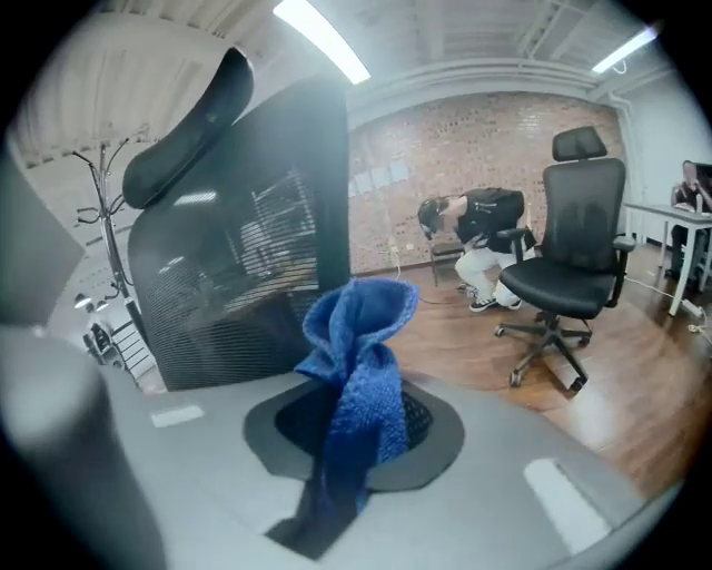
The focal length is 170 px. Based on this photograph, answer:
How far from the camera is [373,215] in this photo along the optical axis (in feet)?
7.951

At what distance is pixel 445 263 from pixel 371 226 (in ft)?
4.048

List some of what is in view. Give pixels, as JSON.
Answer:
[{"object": "cloth", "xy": [359, 333]}]

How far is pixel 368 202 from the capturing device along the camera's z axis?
2363 mm

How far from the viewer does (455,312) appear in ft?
4.222

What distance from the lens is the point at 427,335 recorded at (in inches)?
46.37

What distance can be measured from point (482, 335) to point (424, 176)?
81.17 inches

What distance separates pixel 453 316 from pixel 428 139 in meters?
2.229

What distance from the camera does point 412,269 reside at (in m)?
2.521

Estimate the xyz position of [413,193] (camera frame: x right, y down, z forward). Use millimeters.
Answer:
(762, -1242, 2107)

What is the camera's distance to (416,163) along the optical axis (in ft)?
6.297

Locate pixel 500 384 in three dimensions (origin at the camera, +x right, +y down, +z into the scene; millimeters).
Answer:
(729, 526, 628)

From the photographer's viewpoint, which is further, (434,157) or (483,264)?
(434,157)

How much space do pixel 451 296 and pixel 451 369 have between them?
2.738ft

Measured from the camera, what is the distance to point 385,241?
8.264ft

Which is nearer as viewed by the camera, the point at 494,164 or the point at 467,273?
the point at 467,273

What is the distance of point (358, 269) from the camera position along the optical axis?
9.398 ft
